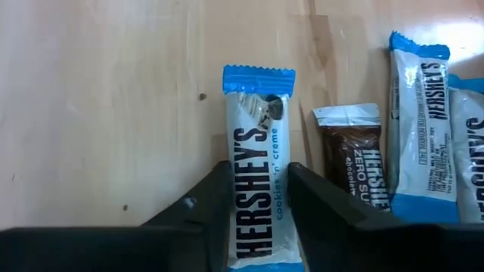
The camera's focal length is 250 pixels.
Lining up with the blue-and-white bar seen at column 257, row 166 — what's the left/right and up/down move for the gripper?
Left 5 millimetres, up 18 millimetres.
